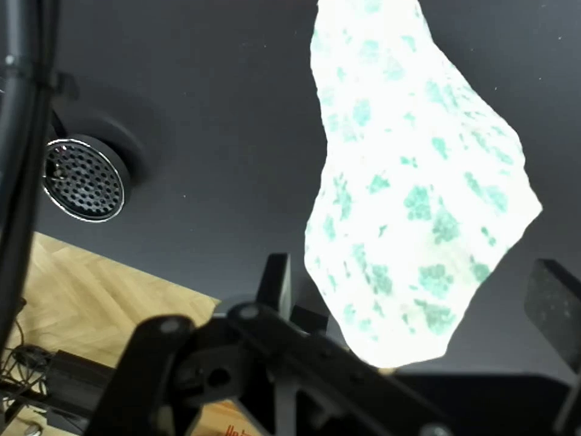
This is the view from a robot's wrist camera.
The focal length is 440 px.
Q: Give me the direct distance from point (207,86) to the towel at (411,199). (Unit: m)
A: 0.288 meters
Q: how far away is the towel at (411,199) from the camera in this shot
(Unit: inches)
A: 7.0 inches
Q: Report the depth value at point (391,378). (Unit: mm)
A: 83 millimeters
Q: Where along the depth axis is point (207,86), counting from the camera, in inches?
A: 16.3 inches
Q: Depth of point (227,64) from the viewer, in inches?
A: 15.7 inches
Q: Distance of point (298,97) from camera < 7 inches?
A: no
